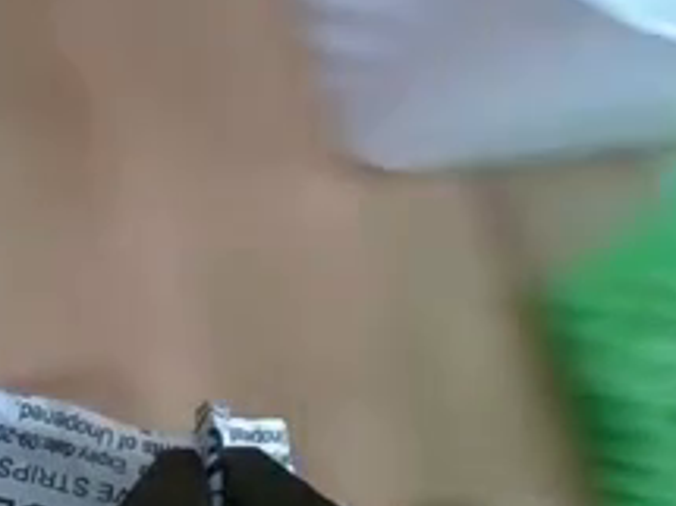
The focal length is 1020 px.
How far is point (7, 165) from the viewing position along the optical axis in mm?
203

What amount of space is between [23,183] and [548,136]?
114mm

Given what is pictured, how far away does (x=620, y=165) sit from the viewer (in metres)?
0.284

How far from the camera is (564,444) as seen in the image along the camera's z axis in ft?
0.816

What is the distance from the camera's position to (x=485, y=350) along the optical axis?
0.247 metres

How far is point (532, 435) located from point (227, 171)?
0.093 m

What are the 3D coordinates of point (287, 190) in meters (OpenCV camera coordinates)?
(-0.012, -0.014, 0.234)

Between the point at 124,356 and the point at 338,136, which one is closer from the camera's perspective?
the point at 124,356

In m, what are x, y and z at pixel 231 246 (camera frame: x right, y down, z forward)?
(-0.024, -0.001, 0.222)

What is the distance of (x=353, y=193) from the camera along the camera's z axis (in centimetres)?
24.2

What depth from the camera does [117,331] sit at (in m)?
0.204

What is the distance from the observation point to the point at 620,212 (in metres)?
0.279

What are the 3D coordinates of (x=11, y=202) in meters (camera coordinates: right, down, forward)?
(-0.066, -0.010, 0.201)

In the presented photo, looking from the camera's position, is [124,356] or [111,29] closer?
[124,356]

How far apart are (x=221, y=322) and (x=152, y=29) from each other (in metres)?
0.068

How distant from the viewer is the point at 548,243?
10.43 inches

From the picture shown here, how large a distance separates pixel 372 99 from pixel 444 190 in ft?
0.132

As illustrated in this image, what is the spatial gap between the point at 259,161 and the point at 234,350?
0.044 meters

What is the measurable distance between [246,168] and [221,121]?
0.48 inches

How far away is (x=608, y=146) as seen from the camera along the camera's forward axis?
271 millimetres
